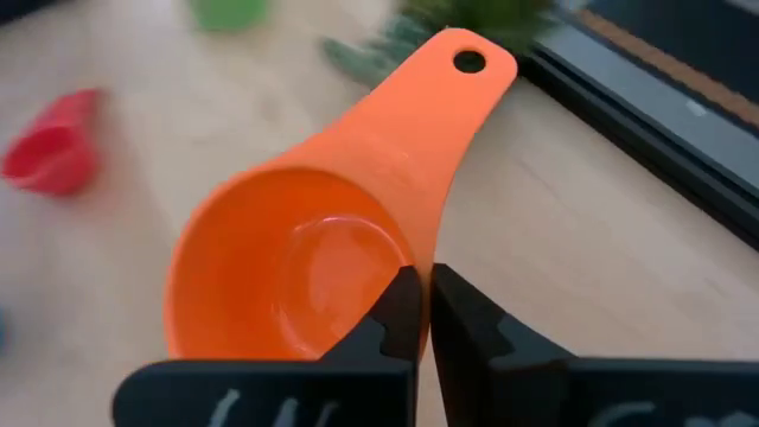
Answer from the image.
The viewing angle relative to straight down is 29°.
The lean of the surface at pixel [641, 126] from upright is 82°.
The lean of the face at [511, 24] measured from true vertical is 33°.
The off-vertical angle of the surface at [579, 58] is 75°.
